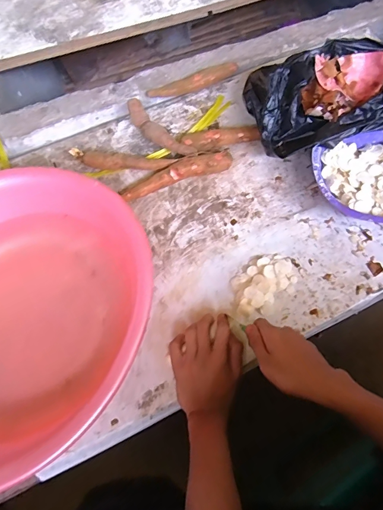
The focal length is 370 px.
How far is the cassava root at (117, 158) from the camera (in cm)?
69.4
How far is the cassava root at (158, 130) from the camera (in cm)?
72.0
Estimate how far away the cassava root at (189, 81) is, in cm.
78.0
